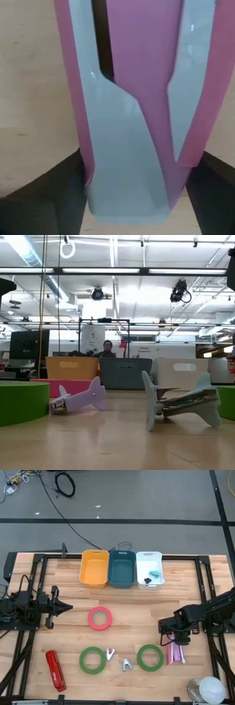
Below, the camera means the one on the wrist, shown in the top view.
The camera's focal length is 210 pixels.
What's the distance from my viewpoint to the pink stapler located at (x=145, y=98)? (in m) Roughly is fine. Answer in JSON.
Answer: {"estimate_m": 0.07}
What's the distance from my viewpoint to pixel (x=19, y=91)? (in m) Roughly is fine. Answer in JSON.
Answer: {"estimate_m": 0.11}
What's the distance from my viewpoint to pixel (x=224, y=27)? (in m) Roughly is fine. Answer in JSON.
Answer: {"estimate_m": 0.07}
What's the distance from my viewpoint to pixel (x=133, y=46)? (in m) Roughly is fine. Answer in JSON.
Answer: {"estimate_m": 0.07}
What's the distance from my viewpoint to pixel (x=70, y=84)? (in m) Roughly is fine. Answer in JSON.
Answer: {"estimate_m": 0.08}
What's the distance from my viewpoint to pixel (x=7, y=189)? (in m) Roughly is fine. Answer in JSON.
Answer: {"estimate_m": 0.13}
